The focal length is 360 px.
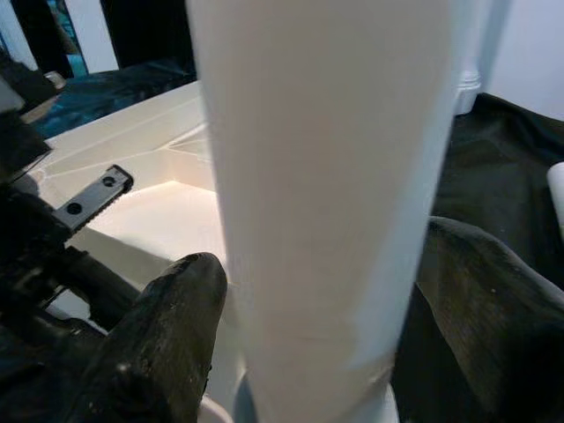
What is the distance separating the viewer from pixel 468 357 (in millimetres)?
65

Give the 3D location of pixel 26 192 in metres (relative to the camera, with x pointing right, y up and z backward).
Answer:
(-0.097, 0.005, -0.133)

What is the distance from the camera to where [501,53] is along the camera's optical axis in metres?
0.50

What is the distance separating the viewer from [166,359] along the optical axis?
0.205 feet

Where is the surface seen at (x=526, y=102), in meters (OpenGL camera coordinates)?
(0.339, 0.144, -0.494)

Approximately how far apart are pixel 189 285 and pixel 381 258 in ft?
0.13

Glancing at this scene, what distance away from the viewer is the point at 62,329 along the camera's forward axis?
12.7 cm

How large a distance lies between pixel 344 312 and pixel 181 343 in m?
0.03

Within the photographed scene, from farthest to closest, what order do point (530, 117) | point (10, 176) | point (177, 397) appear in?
point (530, 117) > point (10, 176) > point (177, 397)

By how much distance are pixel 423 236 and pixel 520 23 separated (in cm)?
56.2

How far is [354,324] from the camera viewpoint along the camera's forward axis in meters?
0.07

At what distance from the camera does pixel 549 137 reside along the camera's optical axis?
48.3 cm

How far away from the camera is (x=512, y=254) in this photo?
0.07 m

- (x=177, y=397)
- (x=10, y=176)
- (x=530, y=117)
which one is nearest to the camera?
(x=177, y=397)

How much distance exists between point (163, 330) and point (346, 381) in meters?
0.04

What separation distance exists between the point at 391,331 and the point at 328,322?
17 mm

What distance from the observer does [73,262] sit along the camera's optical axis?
0.14 metres

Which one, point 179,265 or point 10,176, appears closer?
point 179,265

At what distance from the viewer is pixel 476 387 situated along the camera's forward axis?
6.3 cm

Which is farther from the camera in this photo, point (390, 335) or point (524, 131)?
point (524, 131)

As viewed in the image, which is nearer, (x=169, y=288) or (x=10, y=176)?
(x=169, y=288)

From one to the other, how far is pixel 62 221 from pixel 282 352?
0.11 m

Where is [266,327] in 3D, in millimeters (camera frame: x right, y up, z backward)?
(-4, -26, -75)
